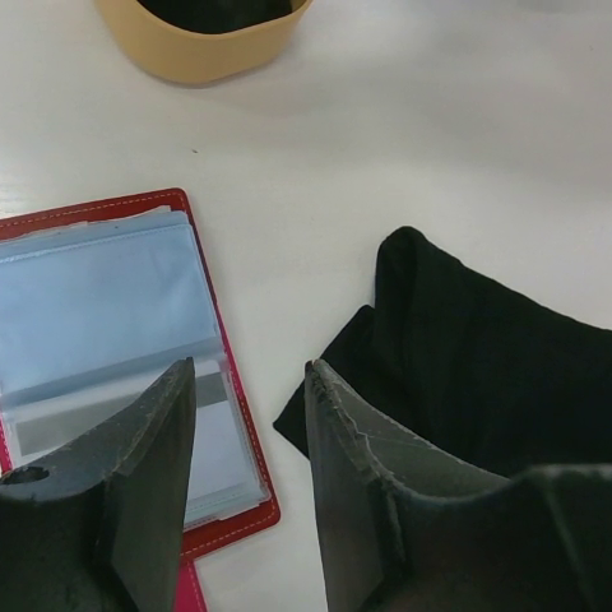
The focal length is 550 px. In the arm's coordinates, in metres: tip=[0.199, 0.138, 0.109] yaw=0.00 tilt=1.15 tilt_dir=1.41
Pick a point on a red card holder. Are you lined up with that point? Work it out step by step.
Red card holder: pixel (214, 534)
Going straight down, the gripper lands at: (176, 396)
Gap right in the picture ≈ 0.016 m
Gap up in the picture ≈ -0.057 m
Picture right, in the arm's axes = (cos(yaw), sin(yaw)) = (cos(0.00), sin(0.00)) = (1.000, 0.000)
Picture up, in the arm's axes = (-sin(yaw), cos(yaw)) = (0.000, 1.000)
Move = gap right * picture right + gap up * picture up = 0.016 * (1.000, 0.000) + (-0.057) * (0.000, 1.000) = (0.016, -0.057) m
Target = tip + move = (0.199, 0.138) + (0.016, -0.057) = (0.215, 0.081) m
Length of the move = sqrt(0.016^2 + (-0.057)^2) = 0.059 m
Lined up (within 0.02 m)? 0.059 >= 0.02, so no
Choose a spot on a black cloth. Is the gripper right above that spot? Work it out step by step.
Black cloth: pixel (525, 388)
Going straight down, the gripper lands at: (176, 396)
Gap right in the picture ≈ 0.161 m
Gap up in the picture ≈ 0.005 m
Picture right, in the arm's axes = (cos(yaw), sin(yaw)) = (cos(0.00), sin(0.00)) = (1.000, 0.000)
Picture up, in the arm's axes = (-sin(yaw), cos(yaw)) = (0.000, 1.000)
Move = gap right * picture right + gap up * picture up = 0.161 * (1.000, 0.000) + 0.005 * (0.000, 1.000) = (0.161, 0.005) m
Target = tip + move = (0.199, 0.138) + (0.161, 0.005) = (0.360, 0.143) m
Length of the move = sqrt(0.161^2 + 0.005^2) = 0.161 m
Lined up (within 0.02 m)? 0.161 >= 0.02, so no
